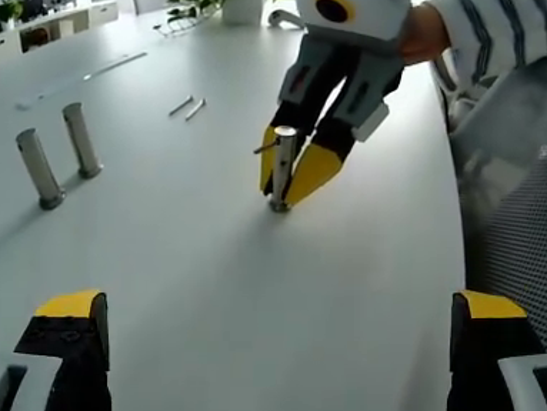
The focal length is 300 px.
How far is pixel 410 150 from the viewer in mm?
302

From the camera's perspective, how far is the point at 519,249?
0.179 metres

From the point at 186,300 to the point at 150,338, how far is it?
0.032 meters

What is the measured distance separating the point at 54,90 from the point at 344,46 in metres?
0.468

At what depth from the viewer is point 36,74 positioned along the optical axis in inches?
17.93

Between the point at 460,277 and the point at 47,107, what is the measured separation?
52.3cm

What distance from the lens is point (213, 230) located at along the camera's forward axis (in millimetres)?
206

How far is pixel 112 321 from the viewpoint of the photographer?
5.76 inches

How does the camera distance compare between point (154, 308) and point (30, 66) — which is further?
point (30, 66)

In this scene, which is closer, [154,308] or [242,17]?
[154,308]

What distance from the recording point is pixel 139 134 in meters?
0.290

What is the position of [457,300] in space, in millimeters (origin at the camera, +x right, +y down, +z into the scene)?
(69, 38, 96)

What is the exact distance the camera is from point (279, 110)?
21.7 centimetres

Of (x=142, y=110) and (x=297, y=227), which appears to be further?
(x=142, y=110)

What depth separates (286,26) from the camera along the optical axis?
2.690 ft

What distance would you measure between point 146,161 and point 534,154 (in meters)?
0.375

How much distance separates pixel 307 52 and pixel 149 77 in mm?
317

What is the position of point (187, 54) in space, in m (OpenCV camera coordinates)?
(-0.169, -0.288, 0.520)

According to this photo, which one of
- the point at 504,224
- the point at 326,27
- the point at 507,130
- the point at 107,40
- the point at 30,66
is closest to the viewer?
the point at 326,27

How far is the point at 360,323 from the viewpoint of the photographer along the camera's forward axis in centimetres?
16.0

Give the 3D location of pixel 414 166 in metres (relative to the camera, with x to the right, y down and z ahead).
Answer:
(0.142, -0.036, 0.280)

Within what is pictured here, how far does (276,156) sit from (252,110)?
173mm

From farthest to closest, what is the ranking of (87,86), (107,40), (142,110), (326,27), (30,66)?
1. (107,40)
2. (30,66)
3. (87,86)
4. (142,110)
5. (326,27)
